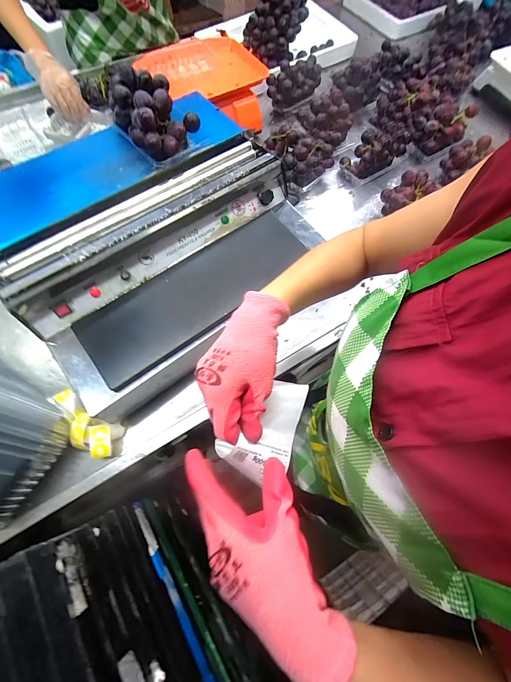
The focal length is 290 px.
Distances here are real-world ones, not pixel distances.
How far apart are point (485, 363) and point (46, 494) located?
58.7 centimetres

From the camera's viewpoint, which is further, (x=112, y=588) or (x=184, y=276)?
(x=184, y=276)

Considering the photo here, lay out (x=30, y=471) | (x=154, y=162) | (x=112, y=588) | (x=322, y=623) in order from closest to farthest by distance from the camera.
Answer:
1. (x=322, y=623)
2. (x=112, y=588)
3. (x=30, y=471)
4. (x=154, y=162)

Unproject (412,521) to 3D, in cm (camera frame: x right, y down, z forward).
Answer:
(9.1, 10.5, 17.2)

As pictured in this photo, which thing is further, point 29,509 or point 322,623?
point 29,509

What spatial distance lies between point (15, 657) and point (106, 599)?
13.7 cm

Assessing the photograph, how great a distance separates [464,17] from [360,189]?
2.087 feet

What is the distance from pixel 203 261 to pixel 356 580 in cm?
108.2

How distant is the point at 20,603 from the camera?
0.746ft

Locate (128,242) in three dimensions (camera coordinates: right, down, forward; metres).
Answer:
(-0.190, -0.146, 0.439)

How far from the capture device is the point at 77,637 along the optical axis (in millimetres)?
258

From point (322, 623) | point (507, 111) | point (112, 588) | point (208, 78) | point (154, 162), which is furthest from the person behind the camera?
point (507, 111)

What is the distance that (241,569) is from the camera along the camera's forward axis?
8.07 inches

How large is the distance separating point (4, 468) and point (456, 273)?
523 millimetres

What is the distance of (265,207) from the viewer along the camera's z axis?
21.59 inches

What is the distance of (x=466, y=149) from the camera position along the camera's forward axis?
666mm

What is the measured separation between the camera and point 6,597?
0.721 ft

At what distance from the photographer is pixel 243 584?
20.1 centimetres

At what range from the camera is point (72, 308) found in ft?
1.465

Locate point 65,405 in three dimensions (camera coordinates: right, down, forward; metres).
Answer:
(-0.309, 0.104, 0.480)

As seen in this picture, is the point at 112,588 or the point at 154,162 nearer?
the point at 112,588

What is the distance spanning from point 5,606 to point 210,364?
0.229 metres

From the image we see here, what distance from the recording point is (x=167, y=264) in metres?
0.496
